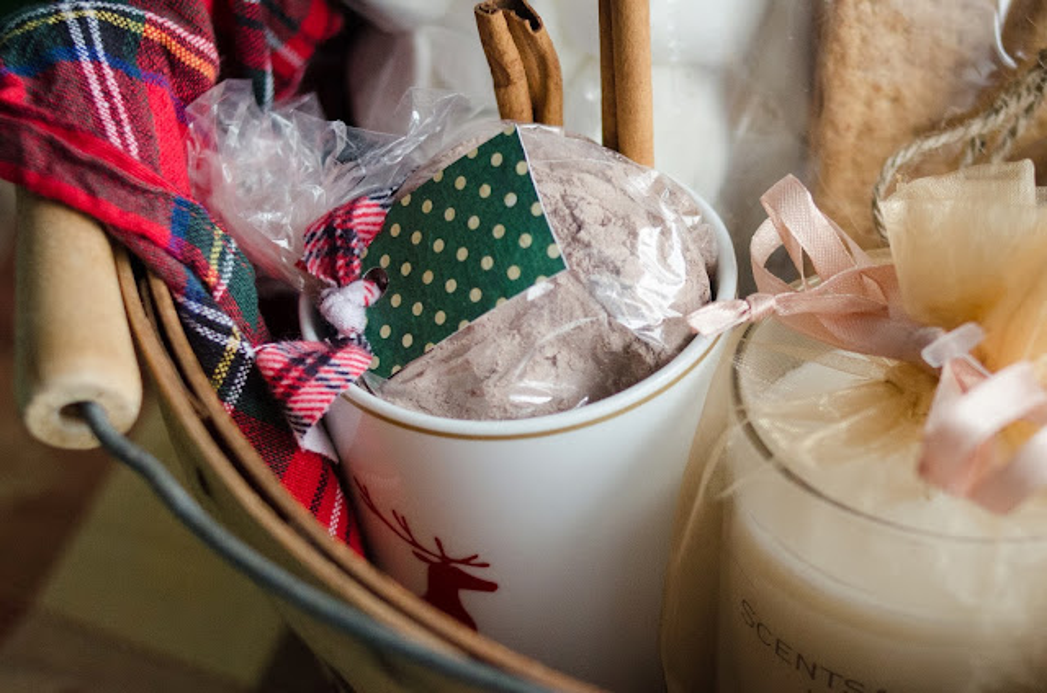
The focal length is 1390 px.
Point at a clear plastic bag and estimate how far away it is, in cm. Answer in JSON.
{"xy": [519, 337], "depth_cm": 26.4}
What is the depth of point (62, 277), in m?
0.25
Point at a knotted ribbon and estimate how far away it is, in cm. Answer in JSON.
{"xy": [341, 306], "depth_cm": 27.9}
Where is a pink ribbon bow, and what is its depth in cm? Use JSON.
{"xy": [822, 303], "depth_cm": 25.5}
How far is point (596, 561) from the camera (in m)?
0.28
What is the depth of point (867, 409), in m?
0.25
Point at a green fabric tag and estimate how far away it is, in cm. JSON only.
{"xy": [458, 252], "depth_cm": 27.0}
